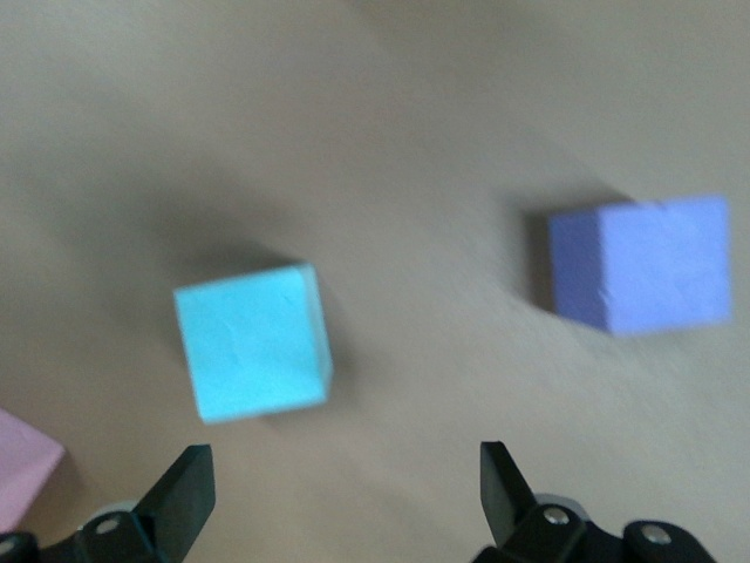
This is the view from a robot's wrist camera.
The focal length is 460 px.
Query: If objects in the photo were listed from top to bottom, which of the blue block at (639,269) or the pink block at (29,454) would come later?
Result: The pink block.
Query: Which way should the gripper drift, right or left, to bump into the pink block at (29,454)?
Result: Left.
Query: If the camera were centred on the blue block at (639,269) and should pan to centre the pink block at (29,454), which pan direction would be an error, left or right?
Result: Right.
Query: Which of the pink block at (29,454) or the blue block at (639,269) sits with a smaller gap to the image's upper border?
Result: The blue block.
